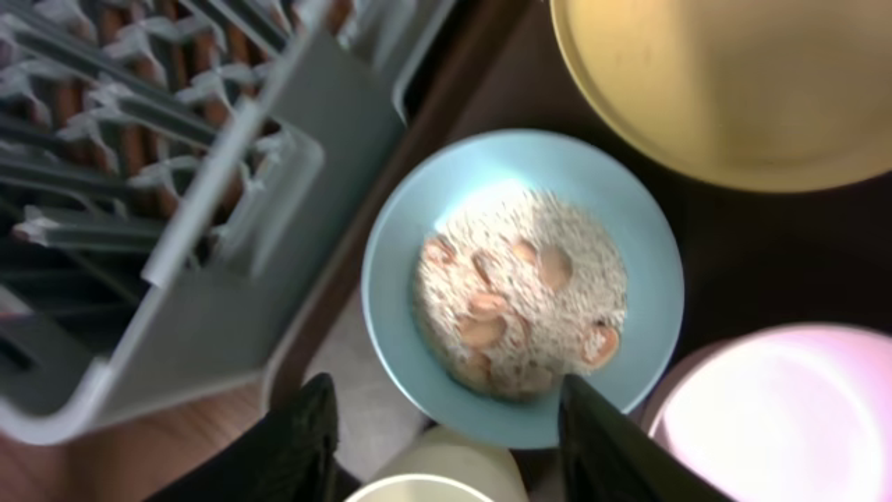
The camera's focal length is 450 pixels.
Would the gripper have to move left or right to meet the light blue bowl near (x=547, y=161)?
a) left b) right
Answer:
b) right
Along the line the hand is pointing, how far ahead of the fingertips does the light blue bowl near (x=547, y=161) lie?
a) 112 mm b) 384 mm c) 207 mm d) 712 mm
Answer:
a) 112 mm
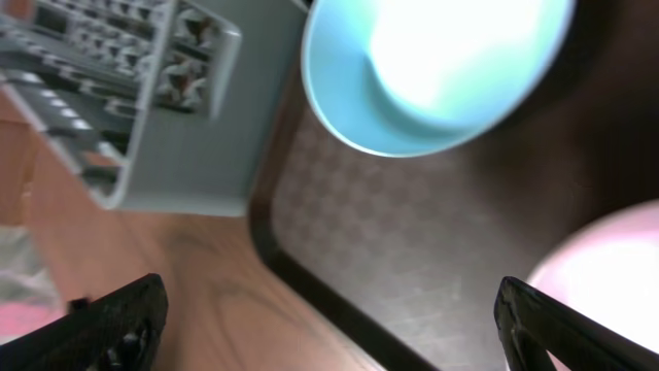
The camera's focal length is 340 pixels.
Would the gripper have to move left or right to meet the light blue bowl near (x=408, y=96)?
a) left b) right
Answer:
b) right
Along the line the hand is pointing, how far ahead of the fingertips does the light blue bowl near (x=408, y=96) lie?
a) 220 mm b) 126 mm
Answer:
b) 126 mm
